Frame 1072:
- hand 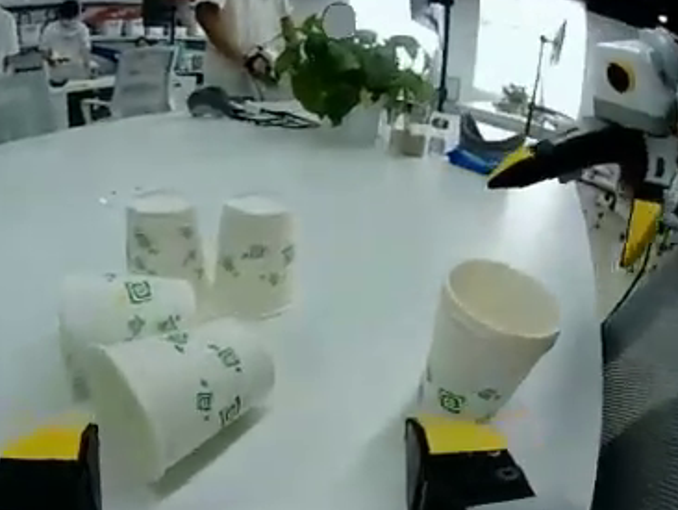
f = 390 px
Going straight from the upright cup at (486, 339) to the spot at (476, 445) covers 9.1 centimeters.
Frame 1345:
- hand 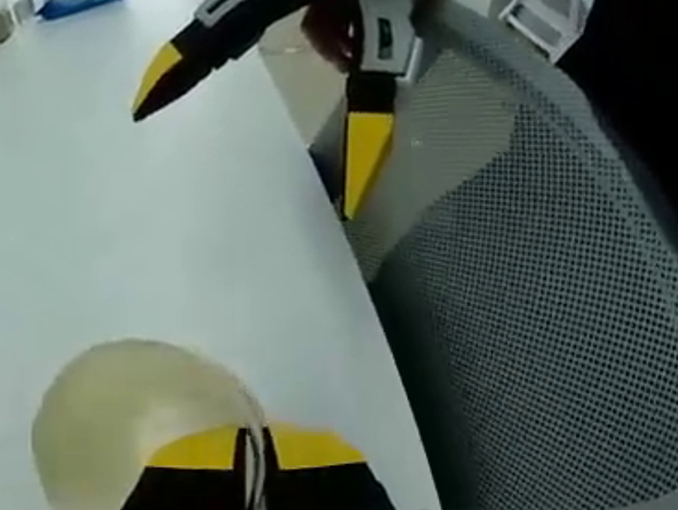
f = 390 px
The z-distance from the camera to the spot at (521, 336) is 23.5 centimeters.
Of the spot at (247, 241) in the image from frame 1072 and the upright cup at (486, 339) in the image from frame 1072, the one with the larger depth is the spot at (247, 241) in the image from frame 1072.
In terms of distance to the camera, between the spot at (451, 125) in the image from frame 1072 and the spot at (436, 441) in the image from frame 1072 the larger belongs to the spot at (451, 125) in the image from frame 1072.
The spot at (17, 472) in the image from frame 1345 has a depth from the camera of 15.2 centimeters.
